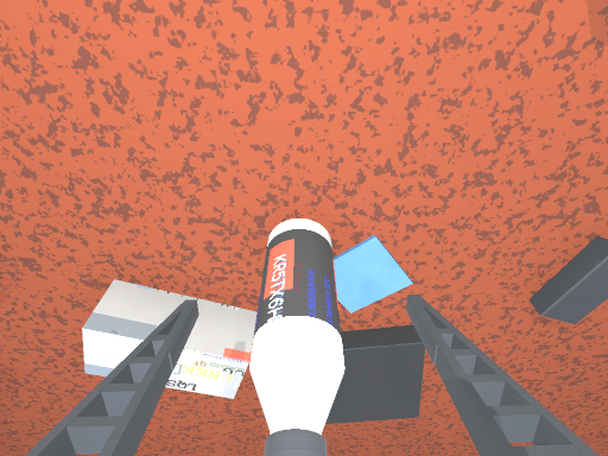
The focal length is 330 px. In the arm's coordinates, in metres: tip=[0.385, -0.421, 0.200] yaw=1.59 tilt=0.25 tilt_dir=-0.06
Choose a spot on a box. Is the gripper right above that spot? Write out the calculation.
Box: at (203, 354)
Going straight down, the gripper lands at: (303, 180)
Offset right in the image ≈ -0.089 m
Offset up in the image ≈ -0.137 m
Image right, in the arm's axes = (cos(yaw), sin(yaw)) = (cos(1.59), sin(1.59)) = (-0.019, 1.000)
Image up, in the arm's axes = (-sin(yaw), cos(yaw)) = (-1.000, -0.019)
Move = offset right × image right + offset up × image up = -0.089 × (-0.019, 1.000) + (-0.137) × (-1.000, -0.019) = (0.139, -0.086) m
Goal = tip + move = (0.385, -0.421) + (0.139, -0.086) = (0.524, -0.507) m
Length of the move = √(0.139² + (-0.086)²) = 0.163 m
Lined up (within 0.02 m)? 0.163 ≥ 0.02, so no
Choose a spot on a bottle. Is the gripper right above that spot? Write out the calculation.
Bottle: at (297, 339)
Going straight down, the gripper lands at: (303, 180)
Offset right in the image ≈ -0.004 m
Offset up in the image ≈ -0.035 m
Image right, in the arm's axes = (cos(yaw), sin(yaw)) = (cos(1.59), sin(1.59)) = (-0.019, 1.000)
Image up, in the arm's axes = (-sin(yaw), cos(yaw)) = (-1.000, -0.019)
Move = offset right × image right + offset up × image up = -0.004 × (-0.019, 1.000) + (-0.035) × (-1.000, -0.019) = (0.035, -0.003) m
Goal = tip + move = (0.385, -0.421) + (0.035, -0.003) = (0.420, -0.424) m
Length of the move = √(0.035² + (-0.003)²) = 0.035 m
Lined up (within 0.02 m)? 0.035 ≥ 0.02, so no
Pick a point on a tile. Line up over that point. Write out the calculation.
Tile: at (367, 274)
Going straight down, the gripper lands at: (303, 180)
Offset right in the image ≈ 0.058 m
Offset up in the image ≈ -0.095 m
Image right, in the arm's axes = (cos(yaw), sin(yaw)) = (cos(1.59), sin(1.59)) = (-0.019, 1.000)
Image up, in the arm's axes = (-sin(yaw), cos(yaw)) = (-1.000, -0.019)
Move = offset right × image right + offset up × image up = 0.058 × (-0.019, 1.000) + (-0.095) × (-1.000, -0.019) = (0.094, 0.060) m
Goal = tip + move = (0.385, -0.421) + (0.094, 0.060) = (0.479, -0.361) m
Length of the move = √(0.094² + 0.060²) = 0.112 m
Already lined up (within 0.02 m)? 0.112 ≥ 0.02, so no
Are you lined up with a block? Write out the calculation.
Block: at (576, 285)
Going straight down, the gripper lands at: (303, 180)
Offset right in the image ≈ 0.236 m
Offset up in the image ≈ -0.093 m
Image right, in the arm's axes = (cos(yaw), sin(yaw)) = (cos(1.59), sin(1.59)) = (-0.019, 1.000)
Image up, in the arm's axes = (-sin(yaw), cos(yaw)) = (-1.000, -0.019)
Move = offset right × image right + offset up × image up = 0.236 × (-0.019, 1.000) + (-0.093) × (-1.000, -0.019) = (0.089, 0.238) m
Goal = tip + move = (0.385, -0.421) + (0.089, 0.238) = (0.474, -0.183) m
Length of the move = √(0.089² + 0.238²) = 0.254 m
Lined up (within 0.02 m)? 0.254 ≥ 0.02, so no
